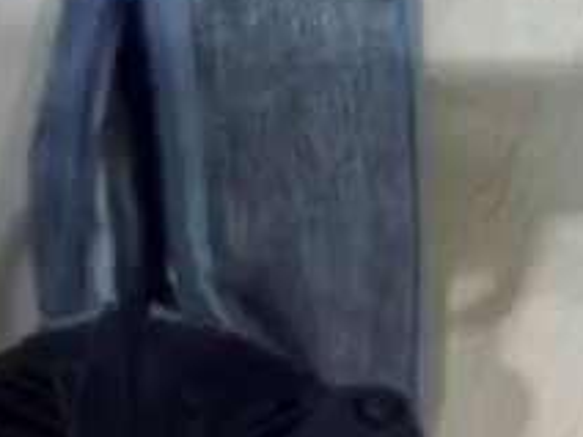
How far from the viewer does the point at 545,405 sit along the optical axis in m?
0.279

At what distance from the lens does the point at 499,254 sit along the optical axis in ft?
0.899

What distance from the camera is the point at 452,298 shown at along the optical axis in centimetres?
27.7

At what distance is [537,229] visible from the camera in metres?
0.272

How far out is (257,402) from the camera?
0.531 feet

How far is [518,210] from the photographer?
27.2cm

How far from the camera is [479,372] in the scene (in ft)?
0.915

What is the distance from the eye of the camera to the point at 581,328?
0.275 metres
